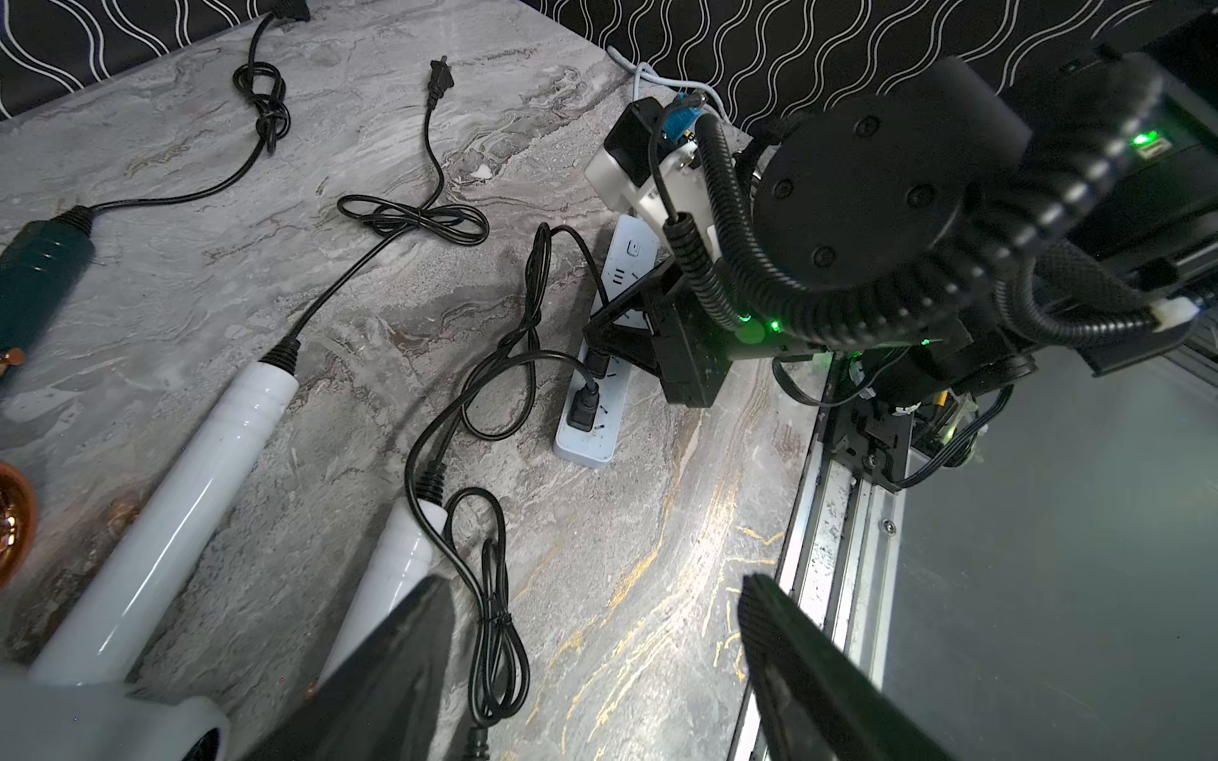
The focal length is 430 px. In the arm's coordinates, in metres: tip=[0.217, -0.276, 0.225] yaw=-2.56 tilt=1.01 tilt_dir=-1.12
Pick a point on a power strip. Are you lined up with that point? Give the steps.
Power strip: pixel (585, 448)
Where the gripper would land if lowered straight down: (531, 616)
Offset right in the image ≈ 0.029 m
Offset up in the image ≈ 0.098 m
Image right, in the arm's axes = (cos(yaw), sin(yaw)) = (cos(-2.56), sin(-2.56)) = (-0.836, -0.549)
Image up, in the arm's axes = (-sin(yaw), cos(yaw)) = (0.549, -0.836)
Move = offset right × image right + offset up × image up = 0.029 × (-0.836, -0.549) + 0.098 × (0.549, -0.836) = (0.030, -0.098) m
Target = tip + move = (0.217, -0.276) + (0.030, -0.098) = (0.247, -0.374) m
Length of the move = √(0.030² + (-0.098)²) = 0.102 m
Lined up (within 0.02 m)? 0.102 ≥ 0.02, so no
